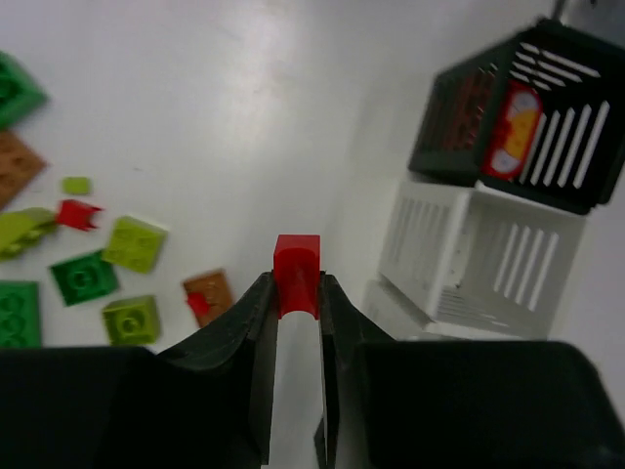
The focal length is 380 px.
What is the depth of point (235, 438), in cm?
6.5
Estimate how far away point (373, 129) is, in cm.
29.0
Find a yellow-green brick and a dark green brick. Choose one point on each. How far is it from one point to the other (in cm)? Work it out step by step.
Yellow-green brick: at (135, 243), depth ≈ 26.5 cm
Dark green brick: at (85, 277), depth ≈ 26.9 cm
Gap across the image ≈ 4.5 cm
Depth gap = 26.9 − 26.5 = 0.4 cm
Total distance = √(gap across the image² + depth gap²) = √(4.5² + 0.4²) = 4.5 cm
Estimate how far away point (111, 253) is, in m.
0.26
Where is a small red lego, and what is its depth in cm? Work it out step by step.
Location: (74, 212)
Edge pixels: (75, 228), (82, 203)
Size in the image = √((82 − 75)² + (228 − 203)²) = 26 px
Real size ≈ 1.9 cm
Distance = focal length × real size / size in the image = 380 × 1.9 / 26 = 27.8 cm
